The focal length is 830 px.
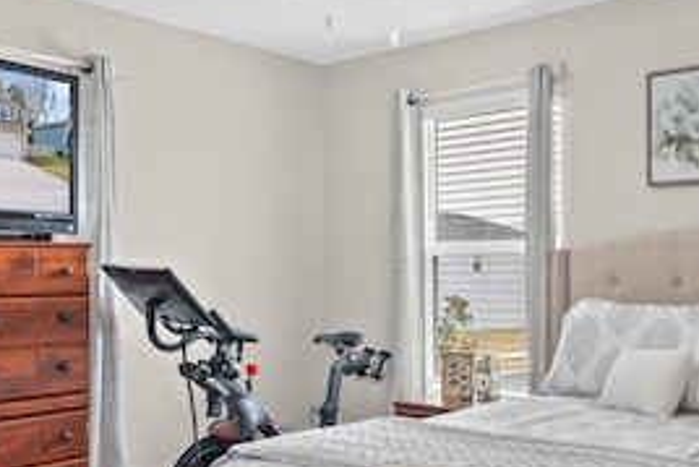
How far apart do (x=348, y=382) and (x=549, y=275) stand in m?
1.60

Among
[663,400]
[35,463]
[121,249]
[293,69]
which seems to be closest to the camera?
[663,400]

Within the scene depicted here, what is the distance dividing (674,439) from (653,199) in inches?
67.4

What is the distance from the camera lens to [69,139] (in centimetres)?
407

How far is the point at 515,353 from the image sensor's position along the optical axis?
4410mm

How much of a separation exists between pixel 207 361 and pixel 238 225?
976mm

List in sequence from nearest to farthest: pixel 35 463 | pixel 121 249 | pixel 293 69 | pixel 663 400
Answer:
pixel 663 400 < pixel 35 463 < pixel 121 249 < pixel 293 69

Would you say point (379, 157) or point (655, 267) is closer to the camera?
point (655, 267)

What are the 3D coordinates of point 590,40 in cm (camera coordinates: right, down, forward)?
(122, -97, 412)

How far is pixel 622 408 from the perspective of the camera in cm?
295

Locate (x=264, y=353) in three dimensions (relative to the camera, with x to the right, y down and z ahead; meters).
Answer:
(-0.49, 0.73, 5.12)

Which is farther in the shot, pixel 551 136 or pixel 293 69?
pixel 293 69

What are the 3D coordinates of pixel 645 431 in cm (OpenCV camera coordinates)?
(95, 64, 255)

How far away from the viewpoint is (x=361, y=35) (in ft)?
15.8

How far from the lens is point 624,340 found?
3290 millimetres

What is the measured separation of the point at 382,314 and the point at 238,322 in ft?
2.78

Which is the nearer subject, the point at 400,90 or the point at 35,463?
the point at 35,463

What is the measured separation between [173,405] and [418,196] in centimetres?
180

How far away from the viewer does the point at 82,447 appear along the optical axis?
374 cm

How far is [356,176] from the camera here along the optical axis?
5.26 meters

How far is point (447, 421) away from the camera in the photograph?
2843mm

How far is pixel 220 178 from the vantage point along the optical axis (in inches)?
193

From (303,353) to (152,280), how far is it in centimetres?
174
